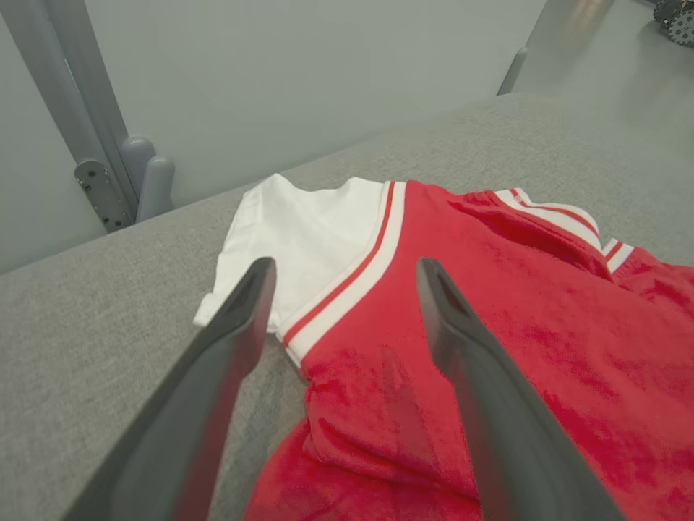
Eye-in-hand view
1. Need depth of the spot at 610,150 from the camera. Report lengths in centimetres. A rough figure will do. Digits only.
41
2. Need depth of the spot at 148,150 from the camera. Report lengths in centimetres. A rough figure will do. Digits only.
46
3. Need depth of the spot at 563,154 from the camera. Report lengths in centimetres. A rough figure will do. Digits only.
39
4. Need depth of the spot at 349,87 from the camera. Report lengths in centimetres. A rough figure will do. Digits only.
59
5. Need depth of the spot at 16,325 from the camera. Report lengths in centimetres. A rough figure will do. Digits only.
18
6. Need depth of the spot at 394,56 from the camera. Report lengths in centimetres. A rough figure will do. Digits only.
60
